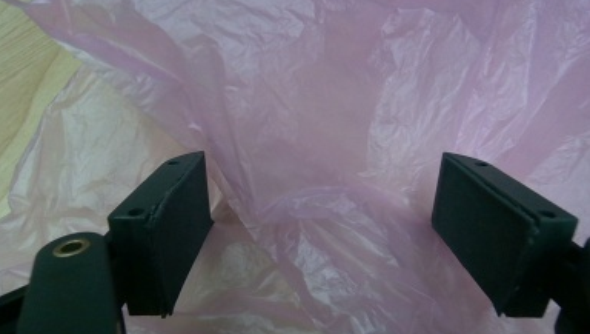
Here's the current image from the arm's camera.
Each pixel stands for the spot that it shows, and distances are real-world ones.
Give an estimate of the distance between the spot at pixel x=268, y=34 and the spot at pixel x=260, y=160.
Answer: 5.6 cm.
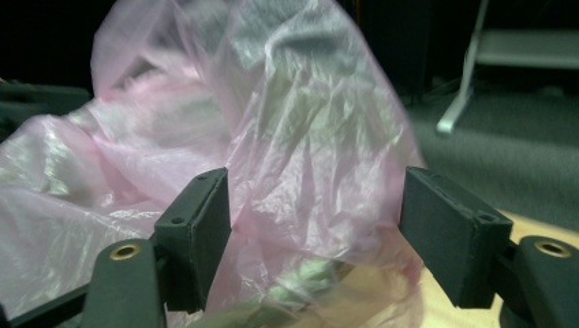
Give an estimate of the distance between the spot at pixel x=540, y=227 and the spot at pixel x=210, y=250.
Answer: 36.6 cm.
